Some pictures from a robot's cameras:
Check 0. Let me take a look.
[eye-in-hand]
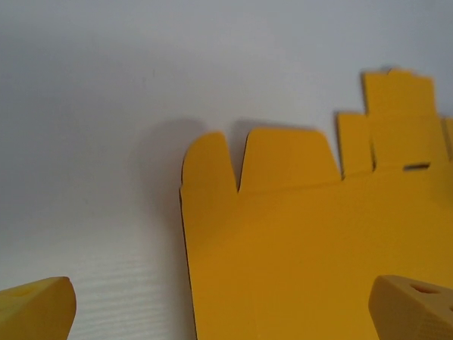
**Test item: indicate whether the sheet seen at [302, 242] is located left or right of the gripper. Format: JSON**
{"estimate": "right"}

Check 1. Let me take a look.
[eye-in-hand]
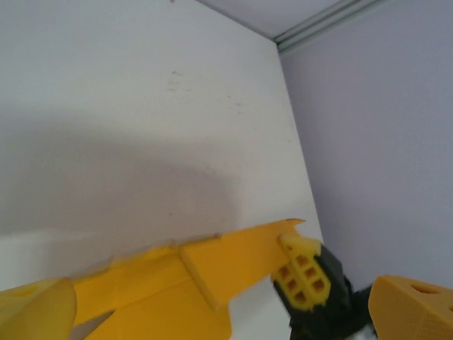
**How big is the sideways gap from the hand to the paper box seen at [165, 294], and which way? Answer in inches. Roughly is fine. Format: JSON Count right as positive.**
{"right_in": -2}

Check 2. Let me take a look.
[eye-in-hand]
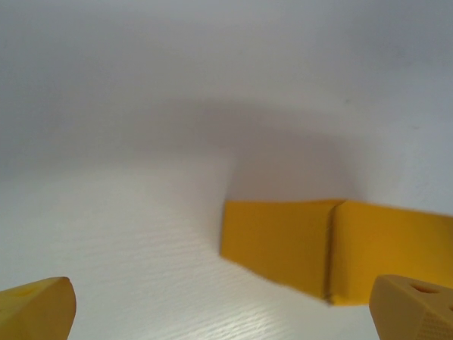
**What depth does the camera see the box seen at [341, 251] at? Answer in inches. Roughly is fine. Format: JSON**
{"estimate_in": 5}

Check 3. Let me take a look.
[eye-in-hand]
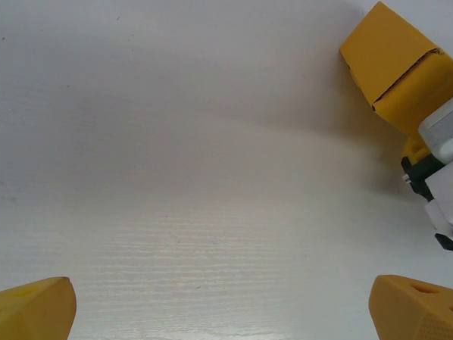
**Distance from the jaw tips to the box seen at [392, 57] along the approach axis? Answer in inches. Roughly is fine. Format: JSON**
{"estimate_in": 5}

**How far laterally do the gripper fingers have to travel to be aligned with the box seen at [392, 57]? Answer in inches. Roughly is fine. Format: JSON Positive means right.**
{"right_in": 4}

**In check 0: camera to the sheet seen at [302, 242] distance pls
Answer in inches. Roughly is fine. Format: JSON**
{"estimate_in": 8}

